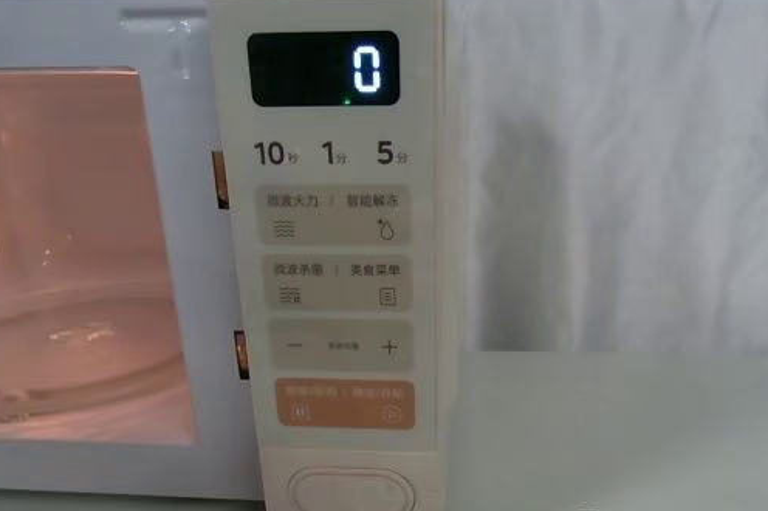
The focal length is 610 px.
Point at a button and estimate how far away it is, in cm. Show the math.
Position in the image: (380, 496)
Endpoints: (289, 492), (413, 496)
Size in pixels = √((413 - 289)² + (496 - 492)²) = 124 px
Physical size ≈ 5.6 cm
Distance from the camera = focal length · physical size / size in pixels = 610 · 5.6 / 124 = 27.5 cm
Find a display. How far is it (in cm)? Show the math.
Position in the image: (299, 70)
Endpoints: (250, 70), (398, 67)
Size in pixels = √((398 - 250)² + (70 - 67)²) = 148 px
Physical size ≈ 5.2 cm
Distance from the camera = focal length · physical size / size in pixels = 610 · 5.2 / 148 = 21.4 cm
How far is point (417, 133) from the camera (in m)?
0.22
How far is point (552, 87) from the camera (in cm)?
53.6
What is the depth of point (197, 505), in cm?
33.0
